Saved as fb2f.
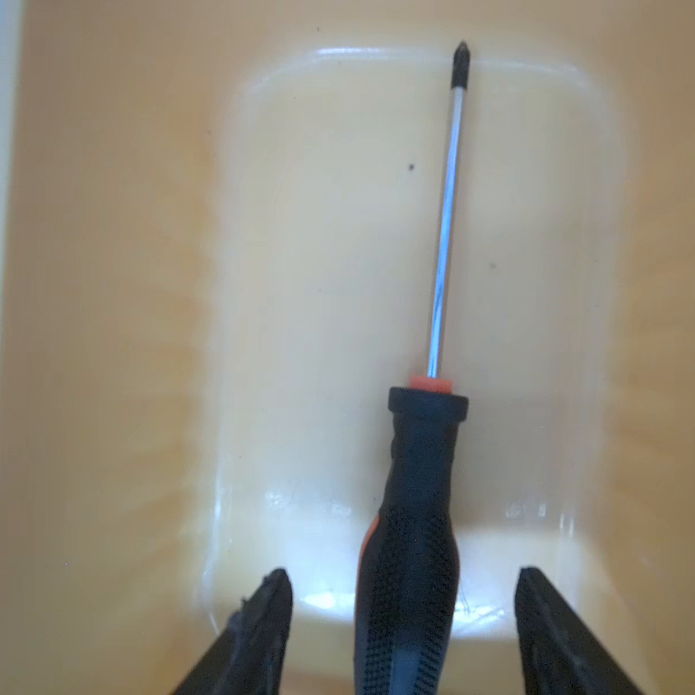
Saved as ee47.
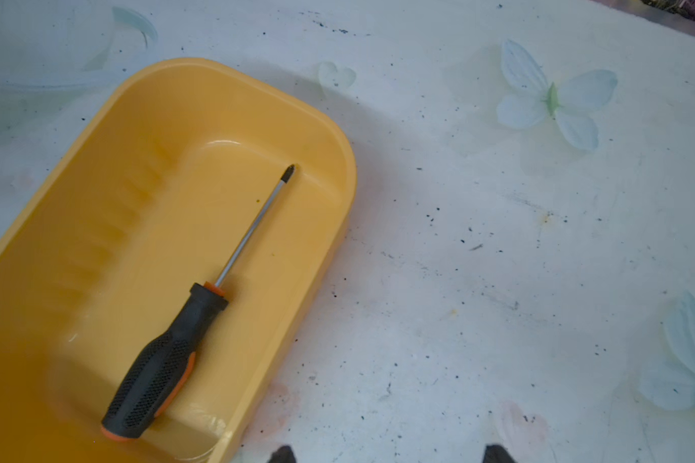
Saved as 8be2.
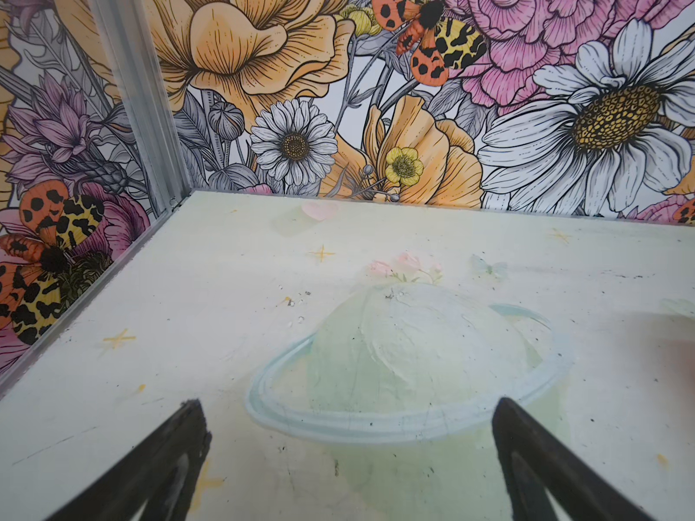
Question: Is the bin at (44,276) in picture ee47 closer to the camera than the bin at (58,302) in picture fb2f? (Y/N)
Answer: N.

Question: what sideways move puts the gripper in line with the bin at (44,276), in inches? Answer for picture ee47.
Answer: 8.2 inches left.

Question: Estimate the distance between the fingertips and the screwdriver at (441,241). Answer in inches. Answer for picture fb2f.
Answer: 3.9 inches.

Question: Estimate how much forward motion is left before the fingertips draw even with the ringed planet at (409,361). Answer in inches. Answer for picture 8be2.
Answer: 4.5 inches.

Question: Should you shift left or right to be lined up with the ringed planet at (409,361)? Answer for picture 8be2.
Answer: Right.

